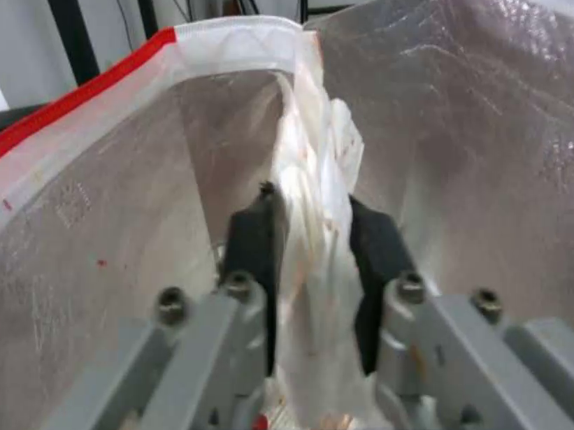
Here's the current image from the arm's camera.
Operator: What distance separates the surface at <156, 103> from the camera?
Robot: The surface at <156, 103> sits 22.3 cm from the camera.
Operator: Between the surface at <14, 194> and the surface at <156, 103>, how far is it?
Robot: The estimated distance from the surface at <14, 194> to the surface at <156, 103> is 8.9 cm.
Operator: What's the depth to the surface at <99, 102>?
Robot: The image puts the surface at <99, 102> at a depth of 19.6 cm.
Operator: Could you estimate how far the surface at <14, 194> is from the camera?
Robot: The depth of the surface at <14, 194> is 17.3 cm.
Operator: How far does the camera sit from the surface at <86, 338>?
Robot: The surface at <86, 338> lies at roughly 22.6 cm from the camera.
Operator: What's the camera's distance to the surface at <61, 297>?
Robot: The z-distance from the camera to the surface at <61, 297> is 20.8 cm.
